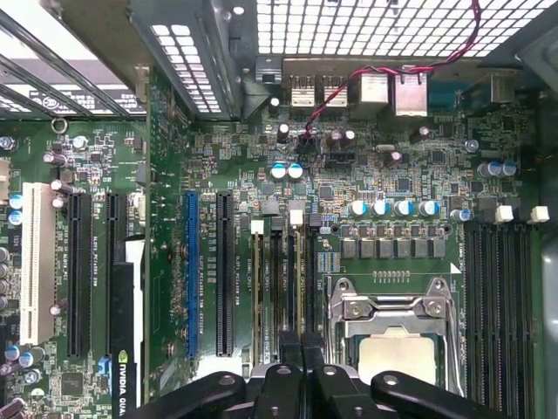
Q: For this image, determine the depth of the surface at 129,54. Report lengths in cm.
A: Depth: 12.3 centimetres.
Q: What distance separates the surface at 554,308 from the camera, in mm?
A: 200 millimetres, roughly.
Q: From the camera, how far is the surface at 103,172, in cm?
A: I'd estimate 19.8 centimetres.
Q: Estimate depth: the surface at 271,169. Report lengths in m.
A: I'd estimate 0.194 metres.
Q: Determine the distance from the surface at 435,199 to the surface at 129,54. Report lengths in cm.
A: It comes to 17.4 centimetres.
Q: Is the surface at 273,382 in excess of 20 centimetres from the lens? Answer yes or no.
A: no
